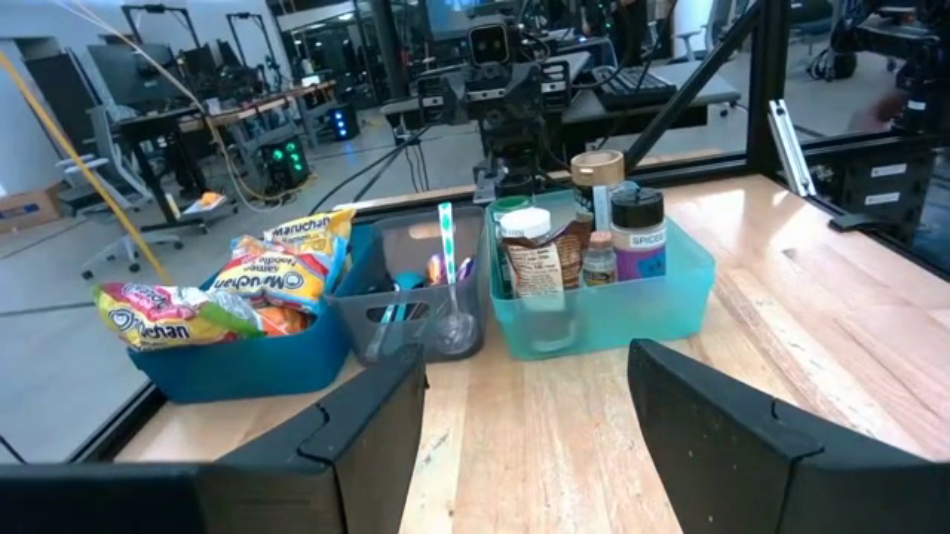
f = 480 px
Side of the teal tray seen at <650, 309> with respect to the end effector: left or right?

right

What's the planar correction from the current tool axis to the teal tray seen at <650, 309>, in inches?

right: 5.0, then down: 4.1

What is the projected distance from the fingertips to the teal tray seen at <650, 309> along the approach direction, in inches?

10.2

